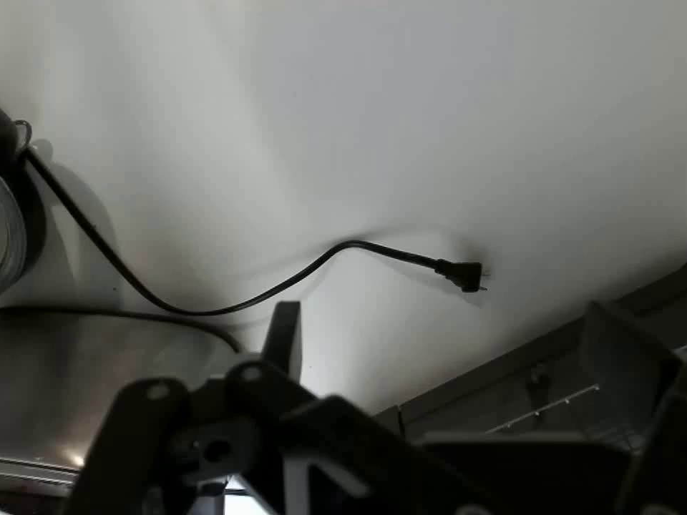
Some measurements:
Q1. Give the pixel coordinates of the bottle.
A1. I don't see any bottle in this image.

